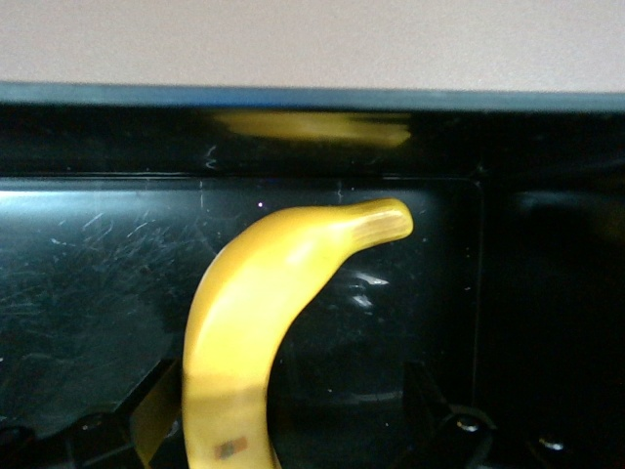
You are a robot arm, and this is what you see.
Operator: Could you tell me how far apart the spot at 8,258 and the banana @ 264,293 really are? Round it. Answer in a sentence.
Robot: That's roughly 12 cm.
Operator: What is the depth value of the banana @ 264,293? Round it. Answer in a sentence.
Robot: It's roughly 13 cm from the lens.
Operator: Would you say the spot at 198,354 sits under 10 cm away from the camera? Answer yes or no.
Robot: no
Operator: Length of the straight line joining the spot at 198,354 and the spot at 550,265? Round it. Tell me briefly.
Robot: approx 13 cm
